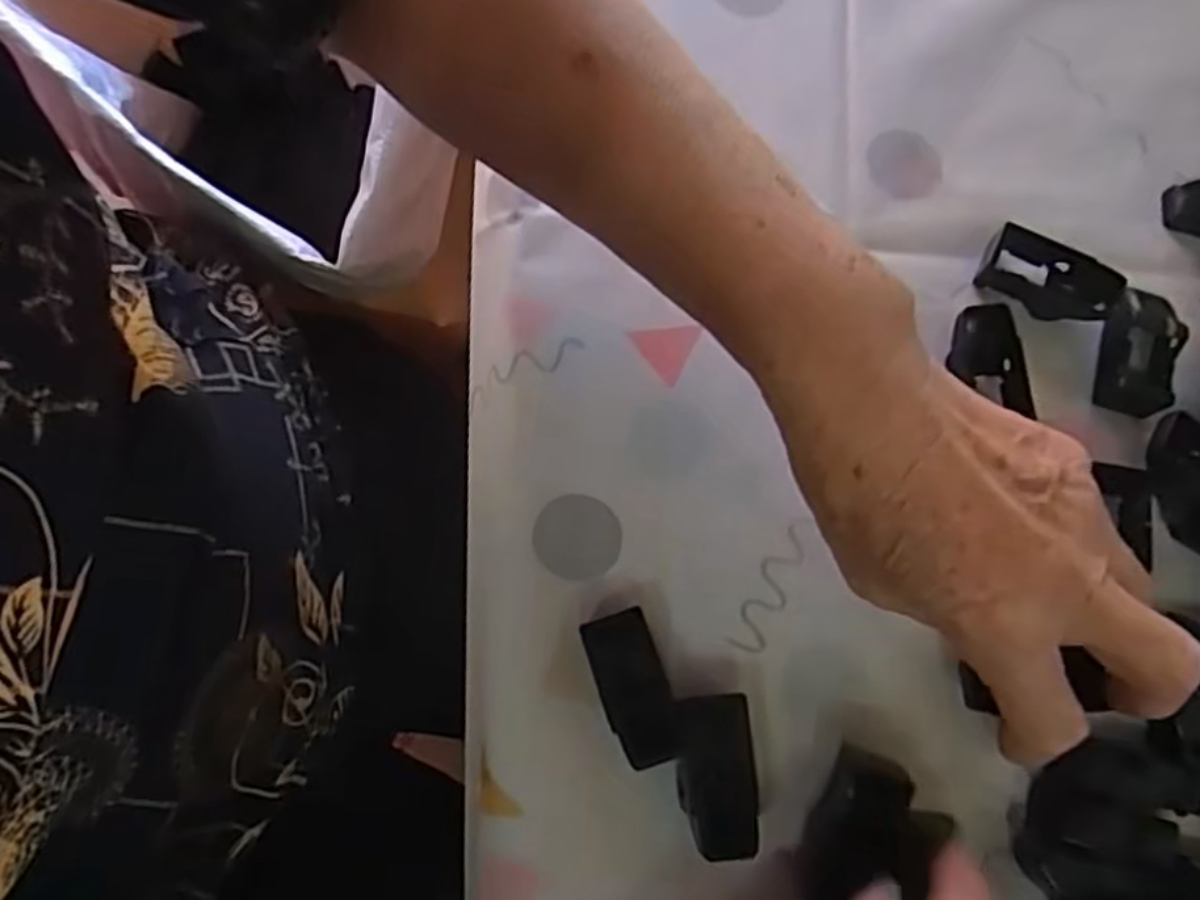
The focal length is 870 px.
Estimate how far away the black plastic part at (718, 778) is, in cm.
28.9
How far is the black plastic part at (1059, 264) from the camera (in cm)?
33.8
